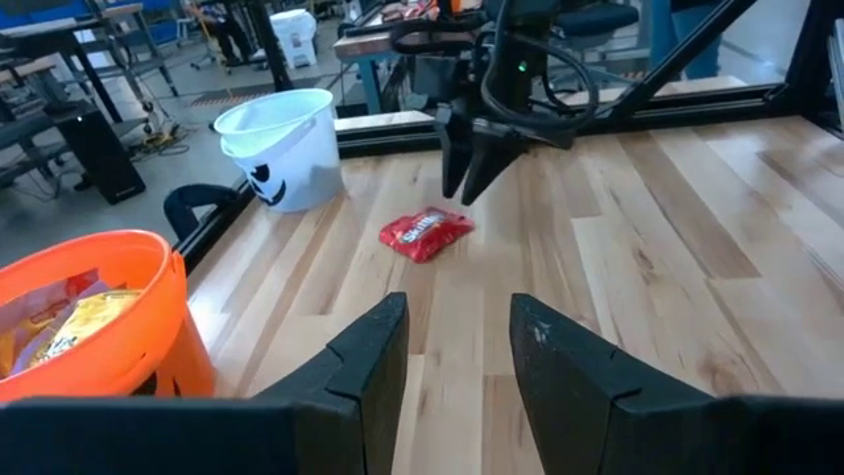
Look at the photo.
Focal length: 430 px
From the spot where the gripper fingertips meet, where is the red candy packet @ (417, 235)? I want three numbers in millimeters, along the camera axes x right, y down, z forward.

(-18, -25, 326)

